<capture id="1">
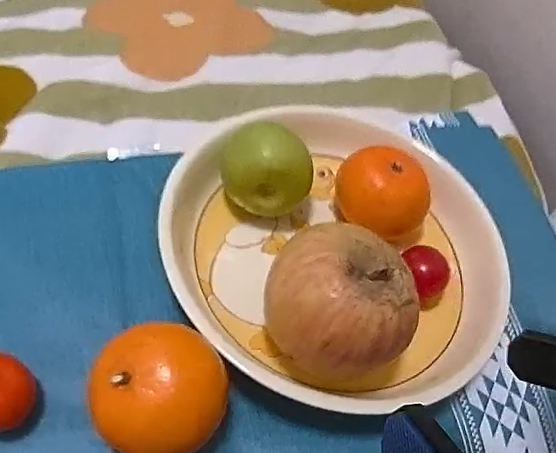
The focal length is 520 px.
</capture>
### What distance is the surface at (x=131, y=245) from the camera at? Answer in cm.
28.8

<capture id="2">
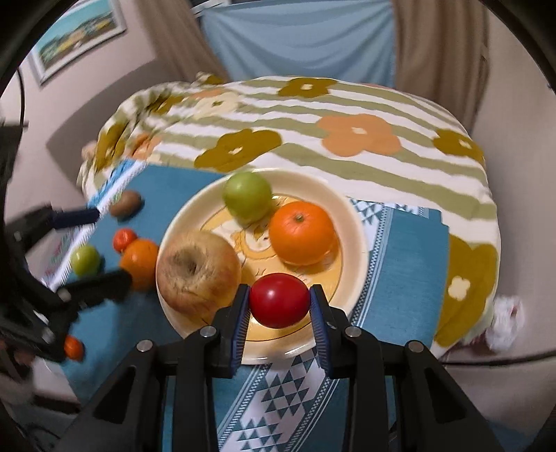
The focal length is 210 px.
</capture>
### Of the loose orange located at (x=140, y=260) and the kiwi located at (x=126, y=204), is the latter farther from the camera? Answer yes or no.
Yes

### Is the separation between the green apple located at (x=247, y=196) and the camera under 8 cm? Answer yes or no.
No

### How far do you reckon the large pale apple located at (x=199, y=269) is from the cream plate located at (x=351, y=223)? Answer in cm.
13.3

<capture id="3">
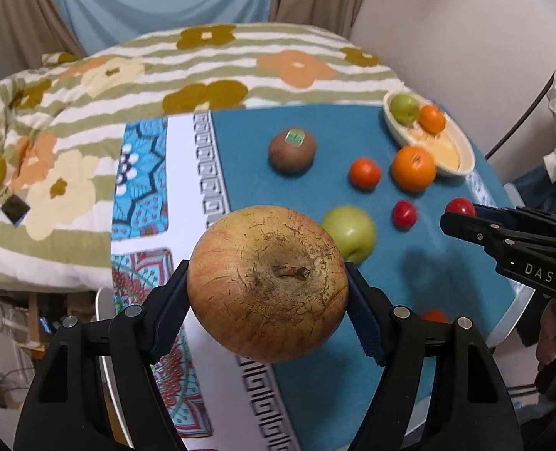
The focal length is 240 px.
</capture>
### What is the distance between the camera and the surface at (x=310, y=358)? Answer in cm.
18.4

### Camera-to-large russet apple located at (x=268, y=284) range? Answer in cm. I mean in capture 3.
7.7

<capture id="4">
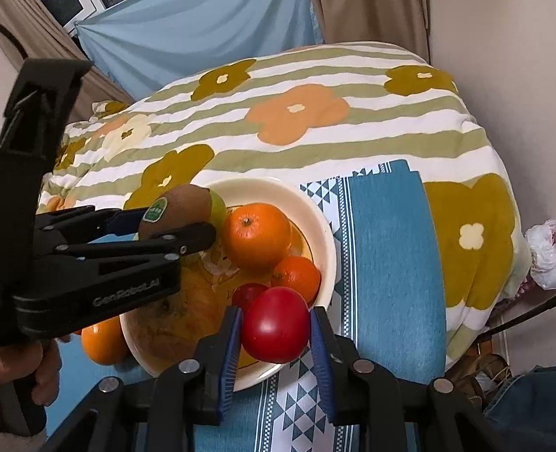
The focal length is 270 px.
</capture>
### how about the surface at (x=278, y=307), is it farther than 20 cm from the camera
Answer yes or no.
No

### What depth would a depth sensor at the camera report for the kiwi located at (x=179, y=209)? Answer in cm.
17.2

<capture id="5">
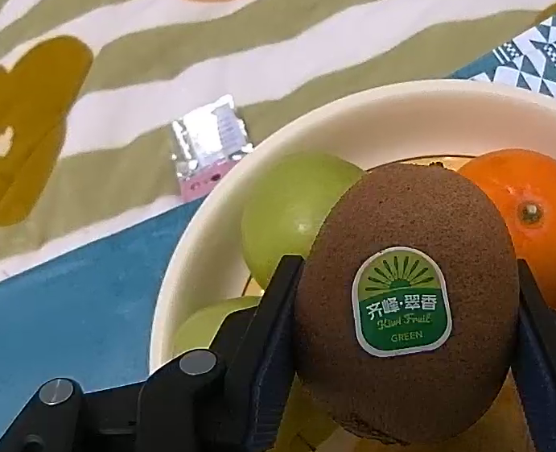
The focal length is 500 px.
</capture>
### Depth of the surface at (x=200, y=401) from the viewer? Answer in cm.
7.9

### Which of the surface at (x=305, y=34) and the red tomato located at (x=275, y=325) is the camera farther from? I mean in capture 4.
surface at (x=305, y=34)

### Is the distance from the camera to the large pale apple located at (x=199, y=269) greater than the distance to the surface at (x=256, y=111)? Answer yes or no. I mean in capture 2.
No

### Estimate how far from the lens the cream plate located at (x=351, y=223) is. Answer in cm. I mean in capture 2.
18.3

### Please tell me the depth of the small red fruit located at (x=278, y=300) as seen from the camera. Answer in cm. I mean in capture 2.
10.7

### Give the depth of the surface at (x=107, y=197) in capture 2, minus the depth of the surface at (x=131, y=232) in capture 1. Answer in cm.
5.2

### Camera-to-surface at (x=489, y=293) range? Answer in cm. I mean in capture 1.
28.3

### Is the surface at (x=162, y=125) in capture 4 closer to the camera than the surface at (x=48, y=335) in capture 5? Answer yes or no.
No

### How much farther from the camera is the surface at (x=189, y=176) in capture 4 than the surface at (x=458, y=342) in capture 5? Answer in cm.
56.9

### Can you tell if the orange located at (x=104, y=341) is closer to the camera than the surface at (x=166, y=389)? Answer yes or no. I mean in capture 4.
No

